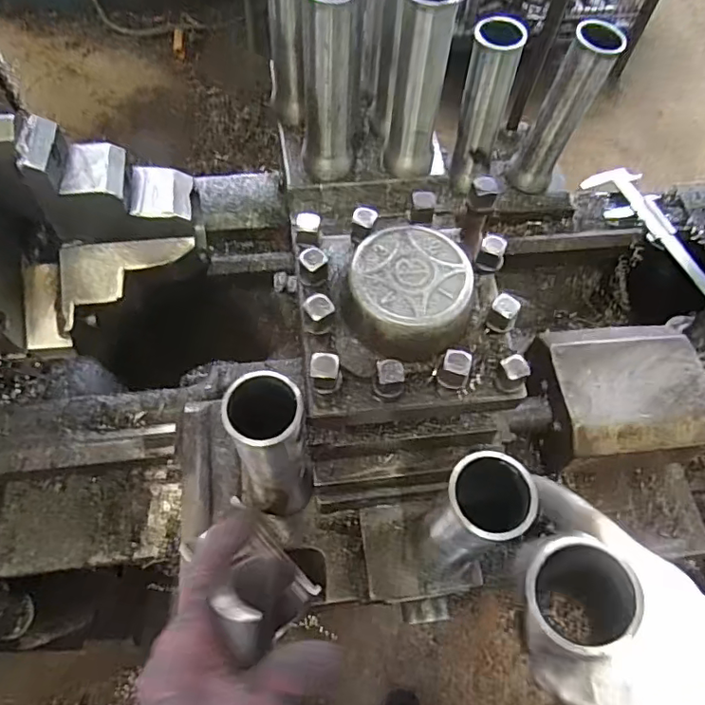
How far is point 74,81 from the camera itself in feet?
6.53

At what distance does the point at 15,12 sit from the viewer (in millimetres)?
2041

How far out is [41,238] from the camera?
50.1cm

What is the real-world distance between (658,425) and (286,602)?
328 mm

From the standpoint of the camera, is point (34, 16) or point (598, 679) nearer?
point (598, 679)

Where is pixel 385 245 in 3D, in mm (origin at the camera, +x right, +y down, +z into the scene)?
(23, -73, 378)

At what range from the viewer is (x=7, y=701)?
1153 mm

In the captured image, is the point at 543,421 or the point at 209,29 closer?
the point at 543,421

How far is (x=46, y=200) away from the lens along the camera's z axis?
42.4cm

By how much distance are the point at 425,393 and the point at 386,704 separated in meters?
1.08

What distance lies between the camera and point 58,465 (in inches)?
21.58

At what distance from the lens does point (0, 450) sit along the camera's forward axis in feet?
1.80

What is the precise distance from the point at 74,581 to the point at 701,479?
0.83 metres

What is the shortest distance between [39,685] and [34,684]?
1.0 cm

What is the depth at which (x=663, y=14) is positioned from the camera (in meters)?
2.26

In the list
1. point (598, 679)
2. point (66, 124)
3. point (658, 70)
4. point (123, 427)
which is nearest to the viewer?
point (598, 679)

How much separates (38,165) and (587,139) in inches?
79.86

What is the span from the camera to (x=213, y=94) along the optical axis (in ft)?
6.39

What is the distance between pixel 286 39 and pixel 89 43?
6.212 feet

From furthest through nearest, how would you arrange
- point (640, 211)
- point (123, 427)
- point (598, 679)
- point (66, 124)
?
point (66, 124)
point (640, 211)
point (123, 427)
point (598, 679)

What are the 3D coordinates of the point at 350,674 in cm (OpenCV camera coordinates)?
(-0.4, 72.1, 123.2)

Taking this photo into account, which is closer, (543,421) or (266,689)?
(266,689)

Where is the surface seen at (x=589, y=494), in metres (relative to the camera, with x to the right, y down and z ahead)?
(0.226, 0.136, 0.523)
